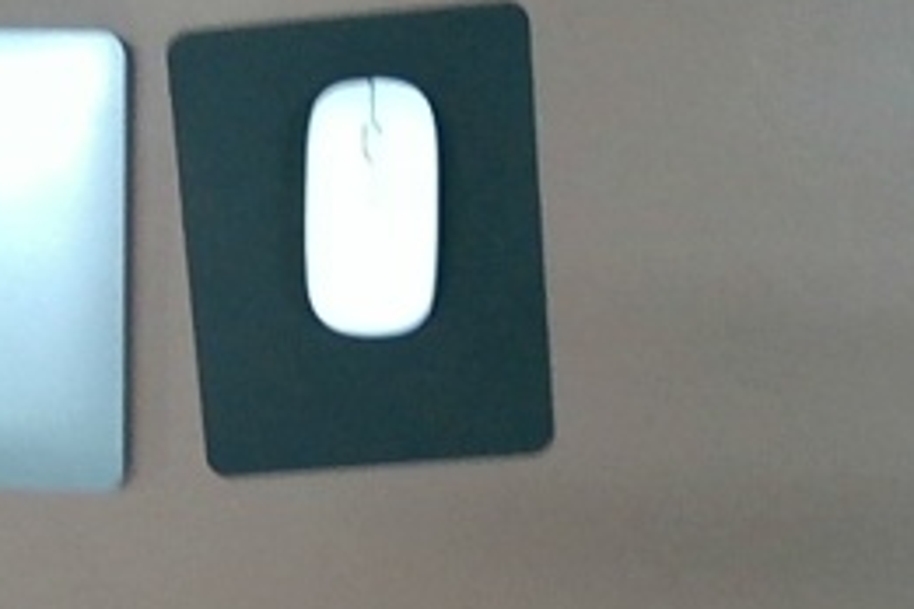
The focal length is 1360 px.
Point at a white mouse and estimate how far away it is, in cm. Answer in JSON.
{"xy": [372, 134], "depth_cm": 60.5}
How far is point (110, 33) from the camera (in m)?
0.618
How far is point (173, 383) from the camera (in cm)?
64.3
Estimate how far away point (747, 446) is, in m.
0.635
